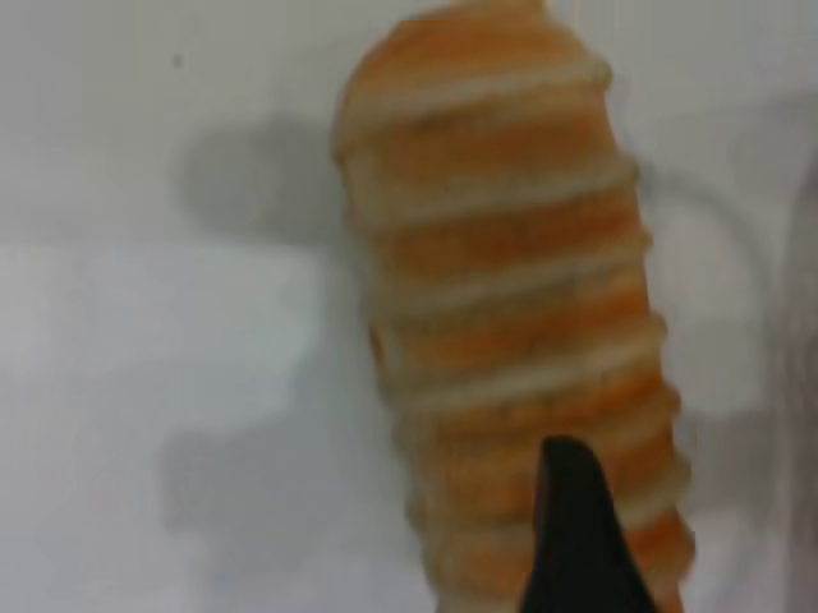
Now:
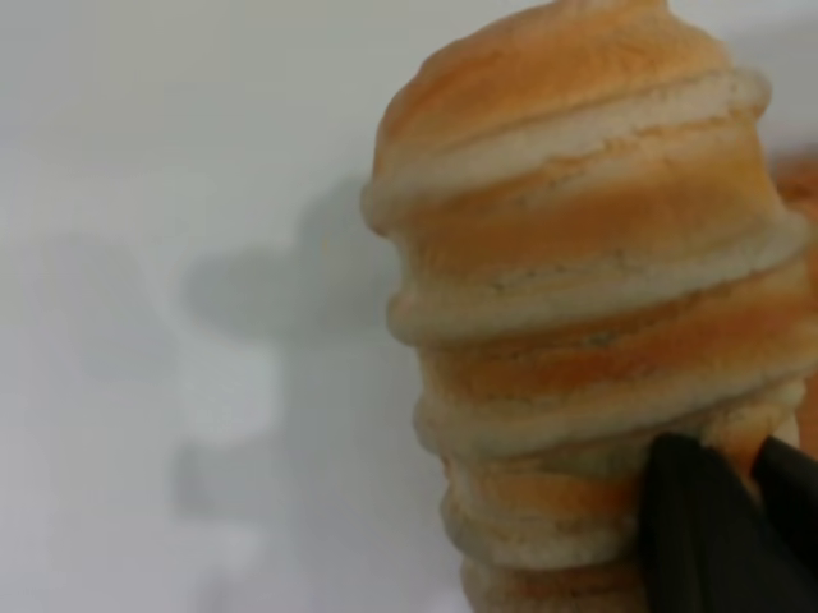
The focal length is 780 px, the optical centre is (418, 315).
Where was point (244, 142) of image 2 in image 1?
out of view
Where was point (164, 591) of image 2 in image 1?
[384, 459]
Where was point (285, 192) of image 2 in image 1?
out of view
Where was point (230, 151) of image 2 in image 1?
out of view
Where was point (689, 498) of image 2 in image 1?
on the gripper
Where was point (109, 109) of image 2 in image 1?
out of view
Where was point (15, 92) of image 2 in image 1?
out of view
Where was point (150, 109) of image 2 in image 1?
out of view
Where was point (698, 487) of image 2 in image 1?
on the gripper
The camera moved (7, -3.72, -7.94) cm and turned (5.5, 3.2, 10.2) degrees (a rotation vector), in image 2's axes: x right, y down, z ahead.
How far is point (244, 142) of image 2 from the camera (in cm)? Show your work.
In image 1: out of view, so can't triangulate
Depth by eye ≈ 26.4 cm
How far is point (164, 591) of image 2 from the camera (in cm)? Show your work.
In image 1: (384, 459)
Lens distortion: small
Corrected for the turn = (384, 459) rotated by (-5.5, -3.2, -10.2) degrees = (373, 546)
Disparity in x = 373 - 164 = 209 px
Pixels from centre = 373 - 418 = -45 px
Depth = (focal length × move right - pixels from centre × move ahead) / disparity = (780 × 7 - (-45) × (-7.94)) / 209 = (5460 - 357.3) / 209 = 5102.7 / 209 = 24.4 cm
